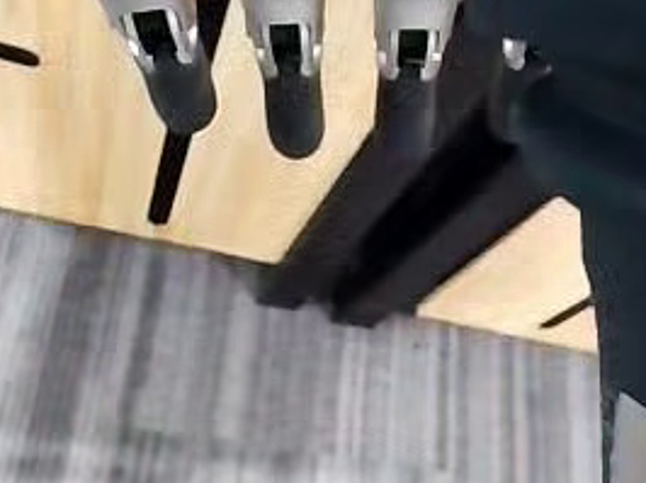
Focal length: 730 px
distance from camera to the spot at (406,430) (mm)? 677 mm.
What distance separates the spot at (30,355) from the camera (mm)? 620 mm.
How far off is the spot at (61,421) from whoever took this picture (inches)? 23.7 in.
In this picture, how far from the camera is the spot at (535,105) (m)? 0.072 m.
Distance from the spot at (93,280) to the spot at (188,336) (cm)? 9.5 cm.
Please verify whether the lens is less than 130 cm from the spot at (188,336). Yes.
